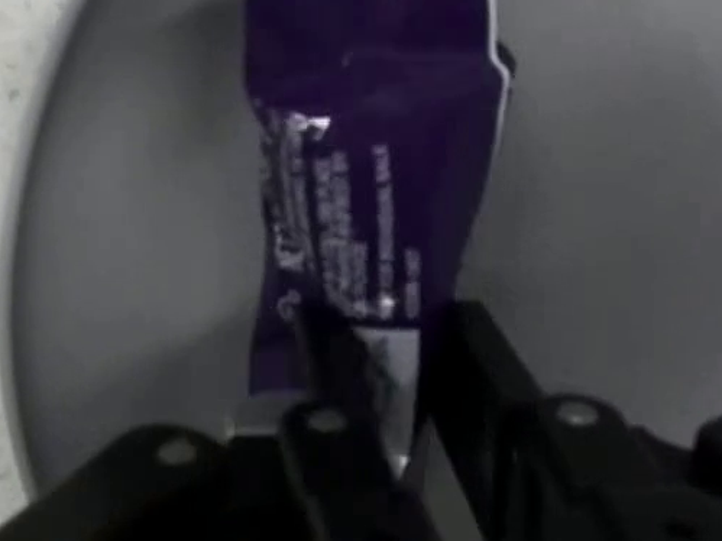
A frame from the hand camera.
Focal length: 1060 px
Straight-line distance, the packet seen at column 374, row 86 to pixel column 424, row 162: 1.2 centimeters.
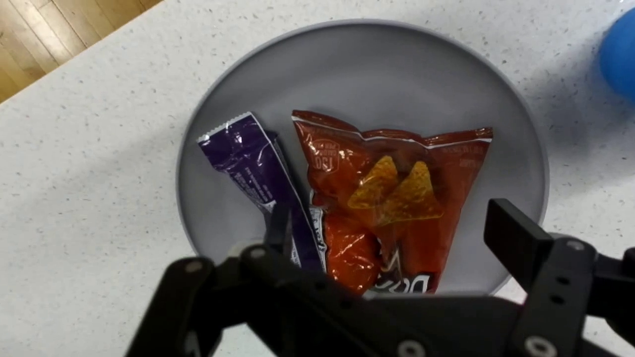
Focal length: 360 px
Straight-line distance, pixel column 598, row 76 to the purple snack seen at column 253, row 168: 22.6 centimeters.
